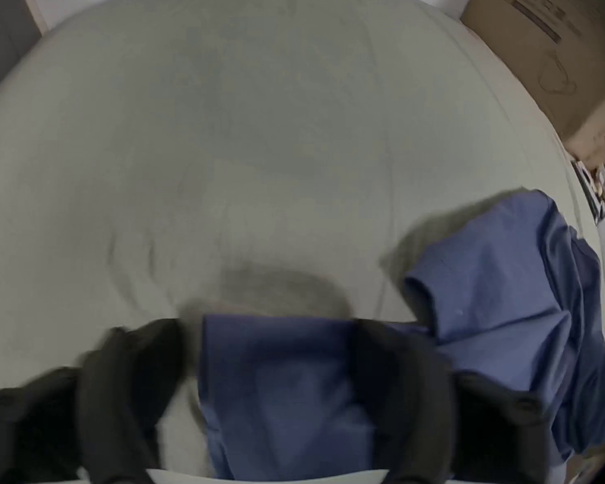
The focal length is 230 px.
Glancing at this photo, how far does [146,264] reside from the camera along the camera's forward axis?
0.315ft

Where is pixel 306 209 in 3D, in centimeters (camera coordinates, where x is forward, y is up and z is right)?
(11.7, 1.7, 0.2)

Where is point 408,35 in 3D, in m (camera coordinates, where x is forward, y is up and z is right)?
(0.225, 0.287, 0.170)

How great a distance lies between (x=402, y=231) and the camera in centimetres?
12.3

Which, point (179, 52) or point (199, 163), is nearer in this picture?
point (199, 163)

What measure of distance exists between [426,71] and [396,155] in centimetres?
16.0

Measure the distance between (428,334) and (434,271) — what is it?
0.036 meters

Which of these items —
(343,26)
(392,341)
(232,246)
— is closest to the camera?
(392,341)

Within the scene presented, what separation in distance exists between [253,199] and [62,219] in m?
0.125

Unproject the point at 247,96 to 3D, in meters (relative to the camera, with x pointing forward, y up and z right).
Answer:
(0.135, 0.100, -0.035)

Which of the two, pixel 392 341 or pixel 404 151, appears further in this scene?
pixel 404 151

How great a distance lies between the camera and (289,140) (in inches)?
5.04

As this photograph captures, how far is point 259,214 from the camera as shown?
4.42 inches

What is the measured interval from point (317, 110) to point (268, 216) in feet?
0.274

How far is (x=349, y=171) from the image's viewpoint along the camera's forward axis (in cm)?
12.8

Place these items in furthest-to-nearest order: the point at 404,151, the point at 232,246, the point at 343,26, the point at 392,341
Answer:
1. the point at 343,26
2. the point at 404,151
3. the point at 232,246
4. the point at 392,341

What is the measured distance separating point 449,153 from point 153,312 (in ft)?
0.711

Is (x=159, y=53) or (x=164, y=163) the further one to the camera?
(x=159, y=53)

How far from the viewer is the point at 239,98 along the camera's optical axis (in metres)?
0.133

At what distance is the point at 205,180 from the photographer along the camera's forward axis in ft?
0.369

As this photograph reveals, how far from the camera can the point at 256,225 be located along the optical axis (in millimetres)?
111

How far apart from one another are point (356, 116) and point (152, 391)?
0.188 metres

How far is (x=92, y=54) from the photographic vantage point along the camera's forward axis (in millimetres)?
137
